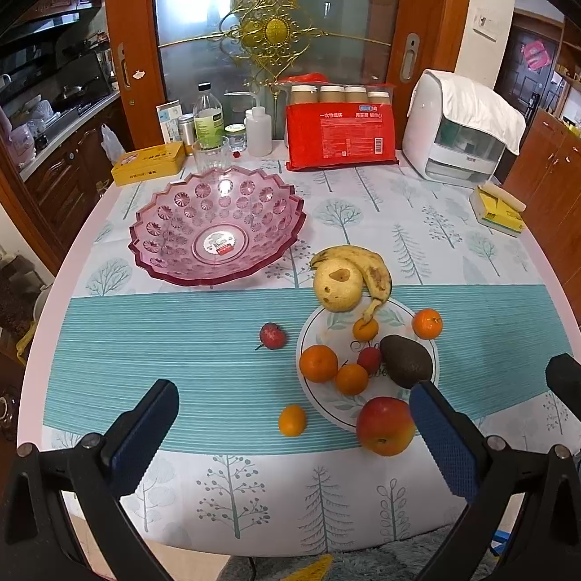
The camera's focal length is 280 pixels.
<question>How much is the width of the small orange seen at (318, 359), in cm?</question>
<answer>4.6 cm</answer>
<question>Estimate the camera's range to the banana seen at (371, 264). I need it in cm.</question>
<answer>36.1 cm</answer>
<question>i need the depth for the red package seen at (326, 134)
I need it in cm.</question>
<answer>51.5 cm</answer>
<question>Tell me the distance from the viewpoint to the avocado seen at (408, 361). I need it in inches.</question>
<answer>11.9 in</answer>
